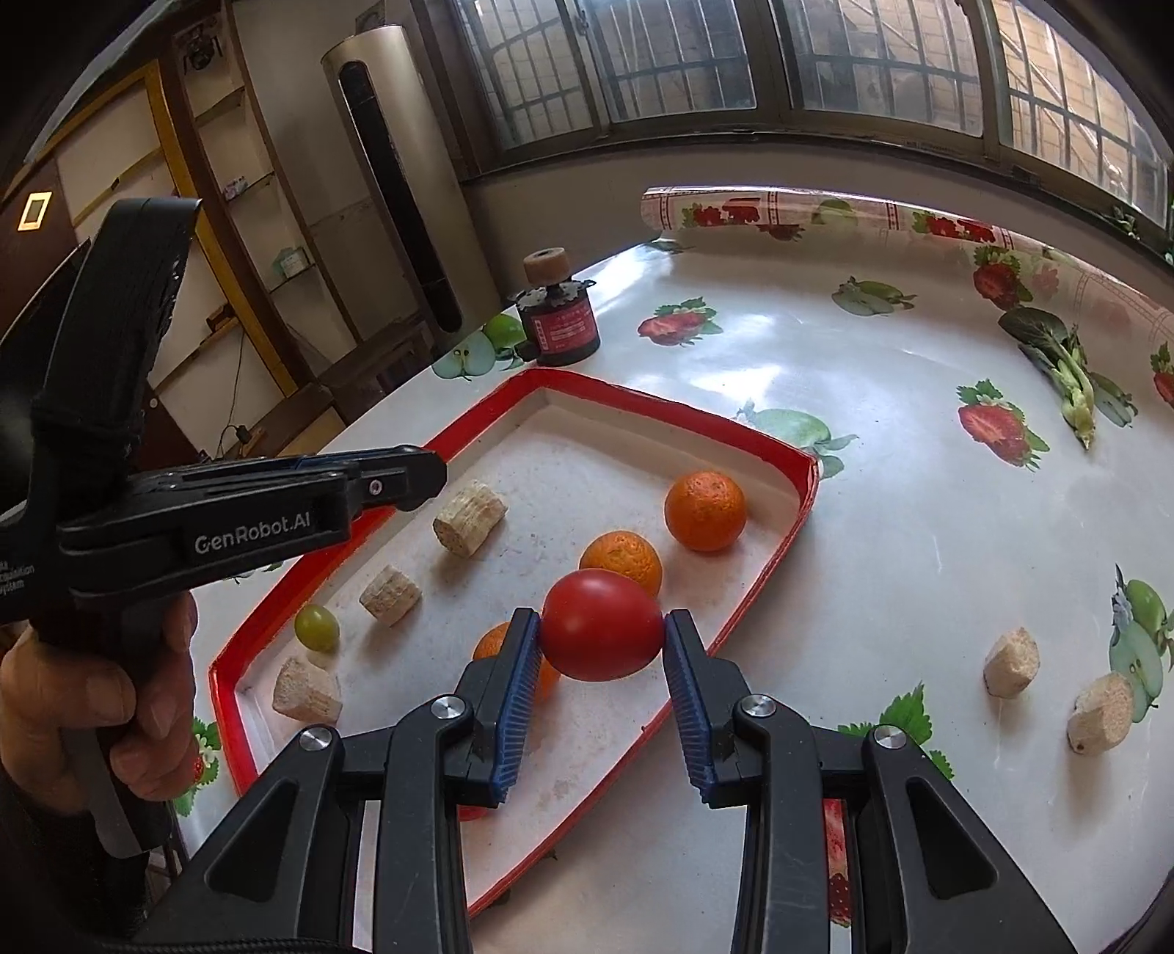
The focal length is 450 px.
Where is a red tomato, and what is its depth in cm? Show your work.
Pixel: (601, 630)
Endpoints: (541, 624), (662, 624)
Span in pixels = 662 − 541 = 121 px
Real span ≈ 3.2 cm
Depth = focal length × real span ÷ span in pixels = 450 × 3.2 ÷ 121 = 11.9 cm
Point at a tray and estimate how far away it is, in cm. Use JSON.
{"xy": [580, 455], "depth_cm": 26.8}
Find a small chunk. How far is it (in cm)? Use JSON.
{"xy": [307, 693], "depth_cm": 16.4}
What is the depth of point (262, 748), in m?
0.172
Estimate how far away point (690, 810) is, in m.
0.133
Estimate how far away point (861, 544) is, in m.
0.186
